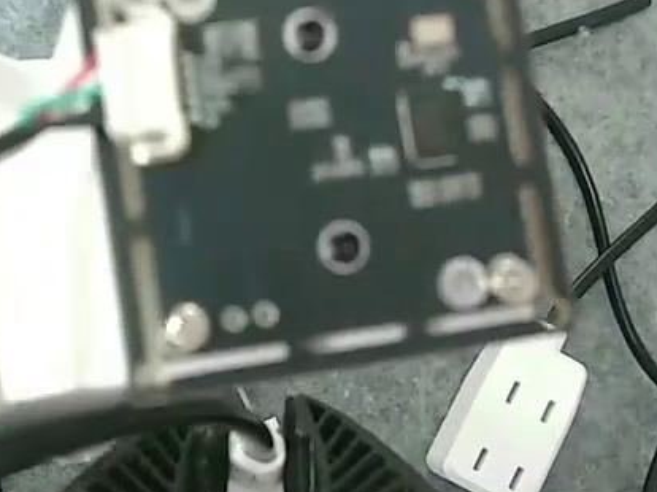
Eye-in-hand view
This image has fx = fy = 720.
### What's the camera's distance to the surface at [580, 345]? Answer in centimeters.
23.7

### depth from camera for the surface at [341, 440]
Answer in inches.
4.6

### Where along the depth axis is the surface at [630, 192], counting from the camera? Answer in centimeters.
24.7

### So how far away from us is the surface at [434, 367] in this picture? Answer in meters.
0.232

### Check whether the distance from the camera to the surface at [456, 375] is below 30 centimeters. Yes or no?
yes

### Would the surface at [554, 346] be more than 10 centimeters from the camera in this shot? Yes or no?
yes

